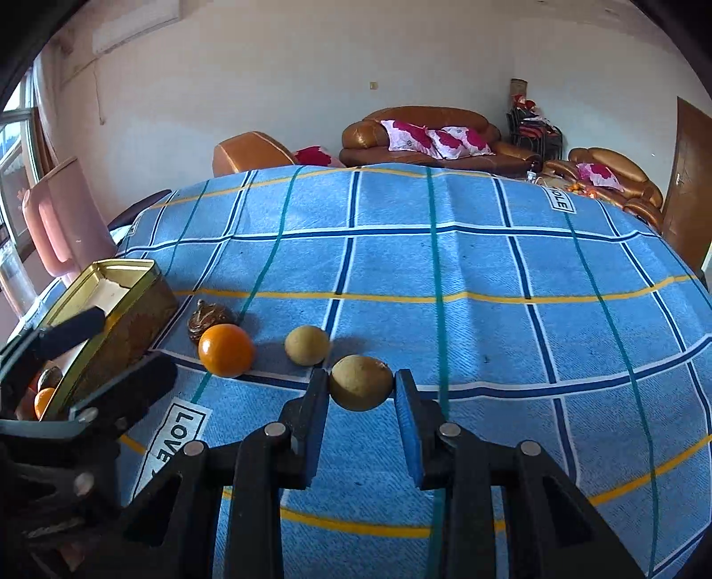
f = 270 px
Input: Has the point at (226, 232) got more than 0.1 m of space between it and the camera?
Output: yes
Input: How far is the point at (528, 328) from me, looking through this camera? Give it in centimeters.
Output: Roughly 17.1 cm from the viewpoint.
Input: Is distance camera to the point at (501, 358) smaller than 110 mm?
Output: no
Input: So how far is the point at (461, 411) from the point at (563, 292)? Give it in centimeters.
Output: Best guess: 14.3 cm.
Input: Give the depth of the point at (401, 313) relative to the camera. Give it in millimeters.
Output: I'd estimate 197 mm.
